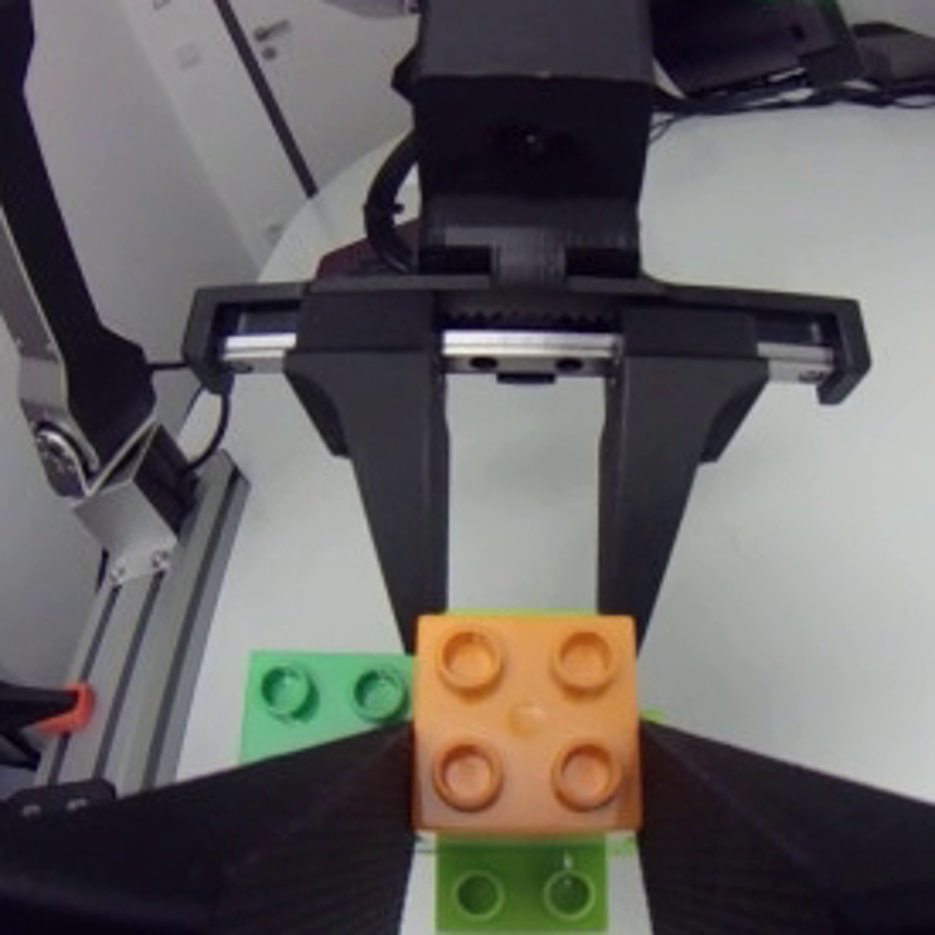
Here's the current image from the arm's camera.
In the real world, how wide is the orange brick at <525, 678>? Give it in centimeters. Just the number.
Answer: 3.2
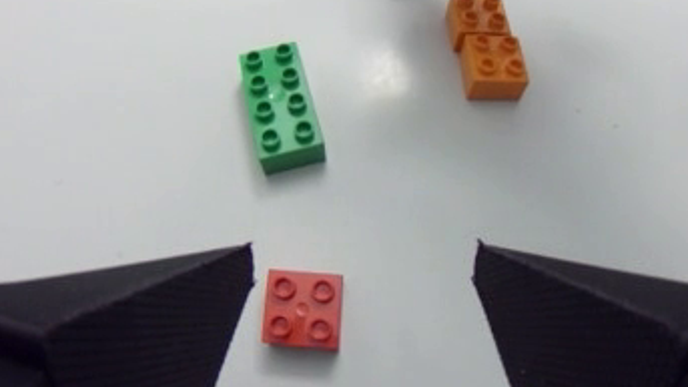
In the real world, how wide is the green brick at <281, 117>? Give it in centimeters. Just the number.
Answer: 3.1
